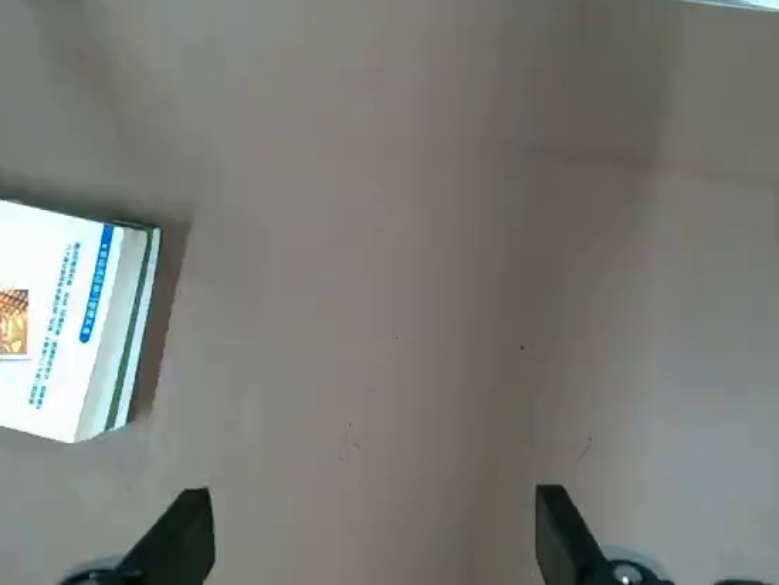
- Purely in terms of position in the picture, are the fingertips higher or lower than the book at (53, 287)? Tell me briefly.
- The fingertips are lower in the picture.
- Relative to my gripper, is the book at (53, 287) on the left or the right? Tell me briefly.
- Left, I think.
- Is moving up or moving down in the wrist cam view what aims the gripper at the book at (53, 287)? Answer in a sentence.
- Go up to aim at the book at (53, 287).
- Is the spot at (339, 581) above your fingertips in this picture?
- No.
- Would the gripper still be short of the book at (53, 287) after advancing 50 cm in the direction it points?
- no
